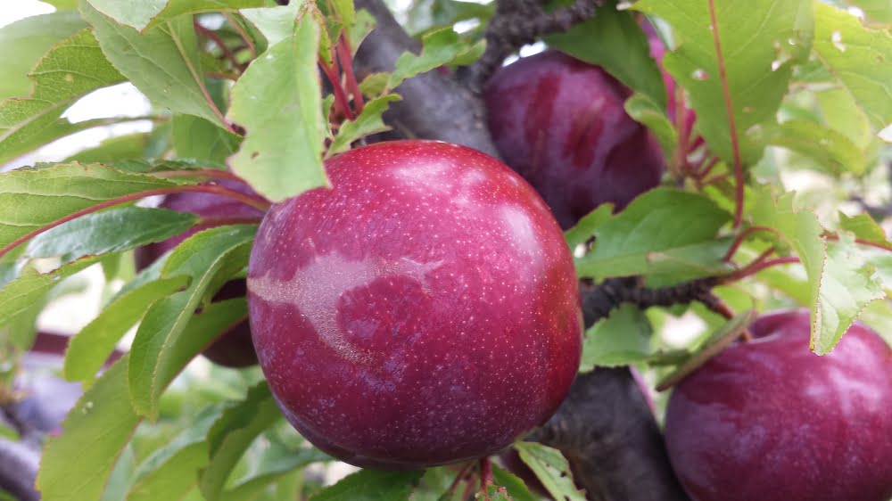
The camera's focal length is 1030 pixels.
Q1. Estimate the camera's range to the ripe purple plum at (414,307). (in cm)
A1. About 17 centimetres

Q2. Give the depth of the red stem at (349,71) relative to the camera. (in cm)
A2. About 22 centimetres

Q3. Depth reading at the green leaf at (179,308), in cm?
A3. About 19 centimetres

